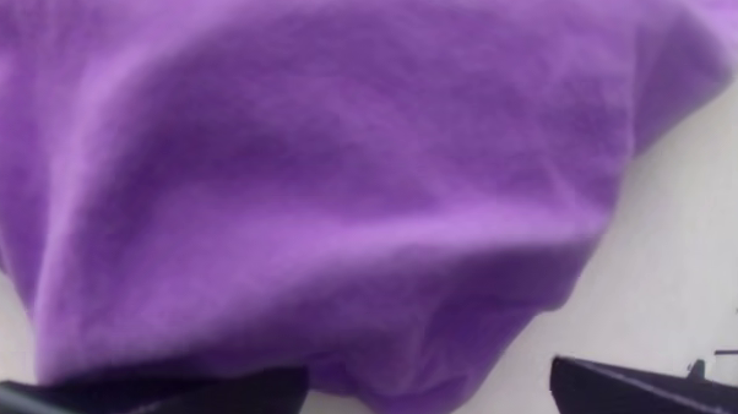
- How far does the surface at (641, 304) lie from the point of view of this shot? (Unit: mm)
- The distance between the lens and the surface at (641, 304) is 206 mm.
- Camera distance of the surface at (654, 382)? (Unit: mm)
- The surface at (654, 382) is at a depth of 58 mm.
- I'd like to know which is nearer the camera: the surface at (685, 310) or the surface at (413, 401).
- Out of the surface at (685, 310) and the surface at (413, 401), closest to the camera is the surface at (413, 401).
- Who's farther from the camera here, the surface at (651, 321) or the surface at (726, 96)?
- Of the surface at (651, 321) and the surface at (726, 96), the one with the larger depth is the surface at (726, 96).
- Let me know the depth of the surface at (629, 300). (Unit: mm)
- In camera coordinates, the surface at (629, 300) has a depth of 199 mm.
